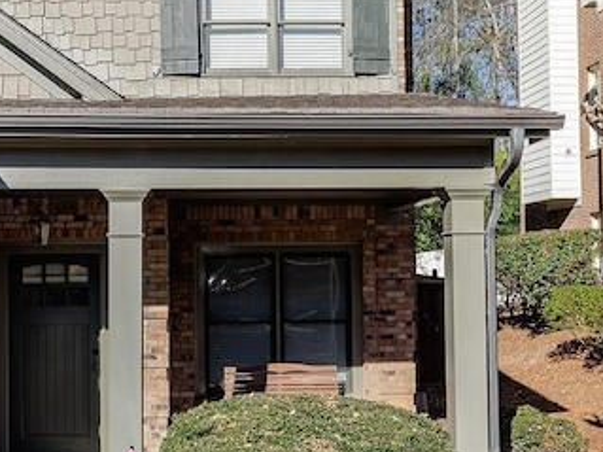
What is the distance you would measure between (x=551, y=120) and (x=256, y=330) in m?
3.91

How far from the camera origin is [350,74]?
857 cm

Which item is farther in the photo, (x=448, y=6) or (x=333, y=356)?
(x=448, y=6)

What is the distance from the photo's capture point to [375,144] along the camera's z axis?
21.7 feet

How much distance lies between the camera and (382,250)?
28.8 ft

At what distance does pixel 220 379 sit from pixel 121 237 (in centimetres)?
301

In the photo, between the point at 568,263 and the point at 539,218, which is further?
the point at 539,218

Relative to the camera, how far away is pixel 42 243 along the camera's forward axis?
24.7 ft

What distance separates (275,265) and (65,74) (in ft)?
10.4

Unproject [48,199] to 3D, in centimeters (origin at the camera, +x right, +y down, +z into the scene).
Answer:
(-261, -28, 764)

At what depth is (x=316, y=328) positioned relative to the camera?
8857mm

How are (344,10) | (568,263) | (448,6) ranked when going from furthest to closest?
1. (448,6)
2. (568,263)
3. (344,10)

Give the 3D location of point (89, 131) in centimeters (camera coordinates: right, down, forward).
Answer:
(-168, -76, 594)

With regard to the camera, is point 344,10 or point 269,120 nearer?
point 269,120

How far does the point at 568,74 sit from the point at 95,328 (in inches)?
531

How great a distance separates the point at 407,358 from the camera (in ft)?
28.9

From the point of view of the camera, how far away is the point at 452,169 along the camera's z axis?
22.2 feet

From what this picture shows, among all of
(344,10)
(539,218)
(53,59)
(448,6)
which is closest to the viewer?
(53,59)

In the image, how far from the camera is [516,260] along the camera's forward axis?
52.1 ft

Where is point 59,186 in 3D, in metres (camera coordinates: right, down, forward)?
(-2.00, -0.33, 6.14)

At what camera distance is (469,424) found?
21.9ft

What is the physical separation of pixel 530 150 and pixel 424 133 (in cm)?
1287

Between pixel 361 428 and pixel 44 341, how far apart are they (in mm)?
4043
